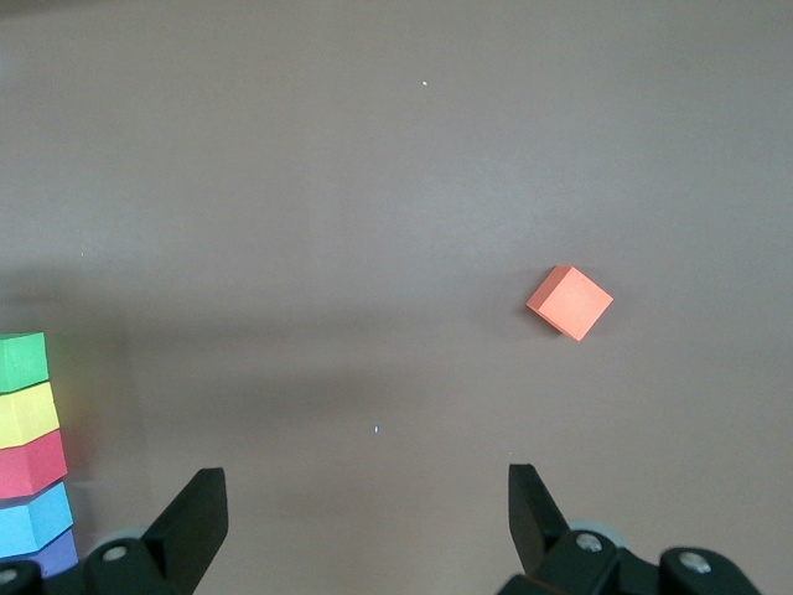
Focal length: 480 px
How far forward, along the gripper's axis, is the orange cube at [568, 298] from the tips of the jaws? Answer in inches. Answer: 14.5 inches
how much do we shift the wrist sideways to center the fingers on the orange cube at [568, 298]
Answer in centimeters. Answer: 20.0 centimeters right
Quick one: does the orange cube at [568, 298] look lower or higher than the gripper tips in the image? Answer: higher
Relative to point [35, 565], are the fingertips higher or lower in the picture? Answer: higher
